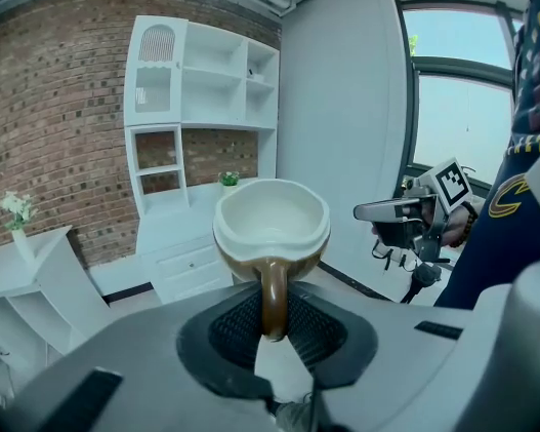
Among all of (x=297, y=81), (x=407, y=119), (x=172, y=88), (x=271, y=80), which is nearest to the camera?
(x=172, y=88)

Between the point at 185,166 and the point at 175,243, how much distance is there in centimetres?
74.7

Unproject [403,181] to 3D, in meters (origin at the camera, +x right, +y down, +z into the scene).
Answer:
(0.965, -0.244, 0.890)

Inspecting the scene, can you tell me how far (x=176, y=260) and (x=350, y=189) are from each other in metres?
1.21

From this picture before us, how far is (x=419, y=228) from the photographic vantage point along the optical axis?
19.5 cm

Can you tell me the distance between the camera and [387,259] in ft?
3.28

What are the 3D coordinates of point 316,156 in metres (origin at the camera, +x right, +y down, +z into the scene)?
(0.390, -0.504, 1.222)

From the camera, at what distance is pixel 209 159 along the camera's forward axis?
47.14 inches

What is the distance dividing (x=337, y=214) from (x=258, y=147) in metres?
0.93

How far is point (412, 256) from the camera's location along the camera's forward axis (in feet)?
2.90

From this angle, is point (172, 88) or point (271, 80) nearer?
point (172, 88)

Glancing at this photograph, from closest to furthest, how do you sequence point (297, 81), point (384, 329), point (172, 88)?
1. point (384, 329)
2. point (172, 88)
3. point (297, 81)

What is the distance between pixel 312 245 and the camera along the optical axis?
0.389 feet

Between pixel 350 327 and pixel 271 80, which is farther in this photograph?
pixel 271 80

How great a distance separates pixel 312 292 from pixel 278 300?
24 millimetres

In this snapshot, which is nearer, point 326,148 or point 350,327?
point 350,327

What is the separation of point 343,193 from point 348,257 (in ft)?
1.86

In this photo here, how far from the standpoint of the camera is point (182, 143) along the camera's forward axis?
39.92 inches

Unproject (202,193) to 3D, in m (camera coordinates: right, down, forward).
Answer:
(-0.534, -0.174, 1.160)

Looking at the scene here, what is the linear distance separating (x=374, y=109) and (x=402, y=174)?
49.5cm

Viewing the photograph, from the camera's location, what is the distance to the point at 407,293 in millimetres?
905

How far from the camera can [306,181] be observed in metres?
1.36

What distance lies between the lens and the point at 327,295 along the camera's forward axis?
0.263 feet
